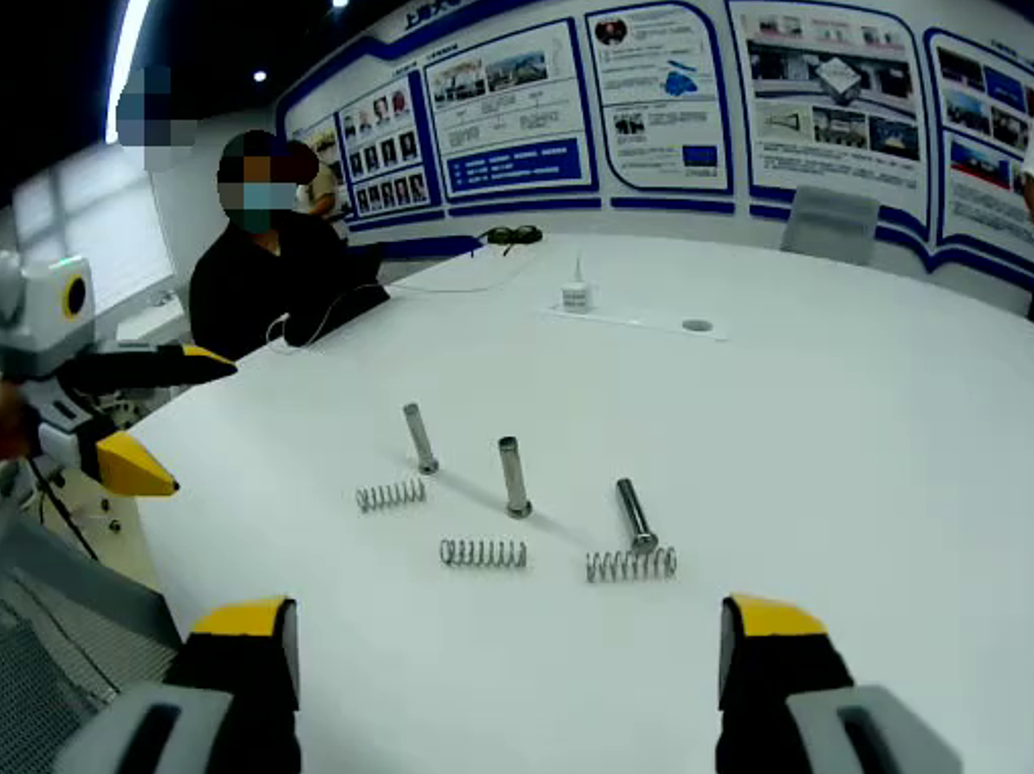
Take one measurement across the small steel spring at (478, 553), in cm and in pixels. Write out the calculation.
Actual span ~ 5.3 cm
Edges: (439, 553), (525, 553)
Apparent span = 525 - 439 = 86 px
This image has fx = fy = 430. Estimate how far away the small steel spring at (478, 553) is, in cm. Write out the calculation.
Distance from the camera = focal length * actual span / apparent span = 430 * 5.3 / 86 = 26.5 cm
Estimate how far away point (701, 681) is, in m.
0.158
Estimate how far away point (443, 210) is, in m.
2.923
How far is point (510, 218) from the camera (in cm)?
263.7
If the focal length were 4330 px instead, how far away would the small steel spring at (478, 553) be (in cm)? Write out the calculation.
Distance from the camera = focal length * actual span / apparent span = 4330 * 5.3 / 86 = 266.8 cm
